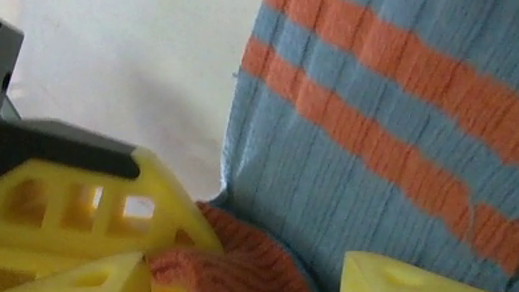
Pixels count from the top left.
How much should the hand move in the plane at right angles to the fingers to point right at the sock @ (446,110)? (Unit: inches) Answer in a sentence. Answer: The alignment correction needed for the sock @ (446,110) in the gripper frame is 1.5 inches to the right and 1.0 inches up.
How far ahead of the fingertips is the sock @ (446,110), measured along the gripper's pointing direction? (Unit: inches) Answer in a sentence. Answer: Depth-wise, along the approach, the sock @ (446,110) lies in front of the fingers by 0.7 inches.
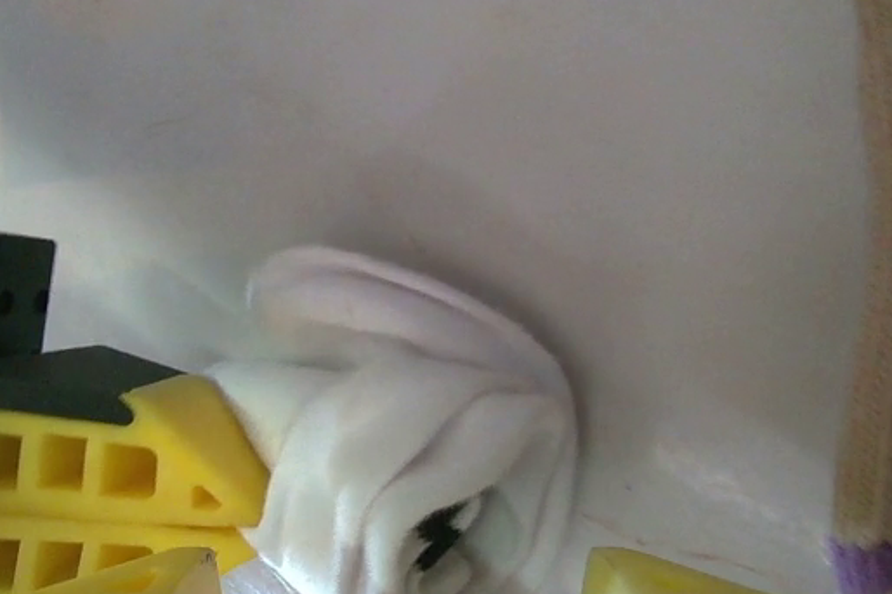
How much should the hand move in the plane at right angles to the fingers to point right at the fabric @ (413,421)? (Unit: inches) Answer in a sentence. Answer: The alignment correction needed for the fabric @ (413,421) in the gripper frame is 0.1 inches to the right and 0.3 inches up.
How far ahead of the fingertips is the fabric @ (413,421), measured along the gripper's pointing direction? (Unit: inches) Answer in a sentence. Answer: Depth-wise, along the approach, the fabric @ (413,421) lies in front of the fingers by 1.2 inches.
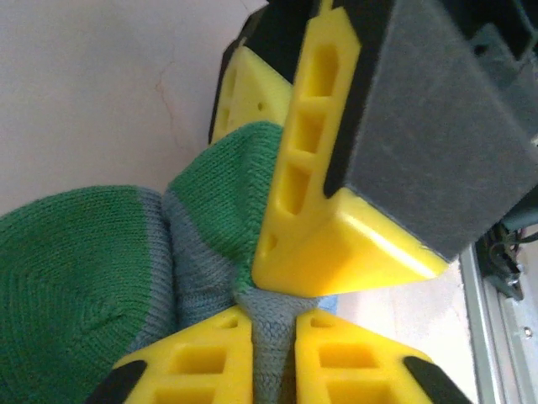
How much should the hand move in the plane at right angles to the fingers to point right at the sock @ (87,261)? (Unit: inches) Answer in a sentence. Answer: The alignment correction needed for the sock @ (87,261) in the gripper frame is 2.1 inches to the left and 0.7 inches up.
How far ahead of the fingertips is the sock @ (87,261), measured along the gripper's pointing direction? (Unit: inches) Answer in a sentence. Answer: Depth-wise, along the approach, the sock @ (87,261) lies in front of the fingers by 0.2 inches.
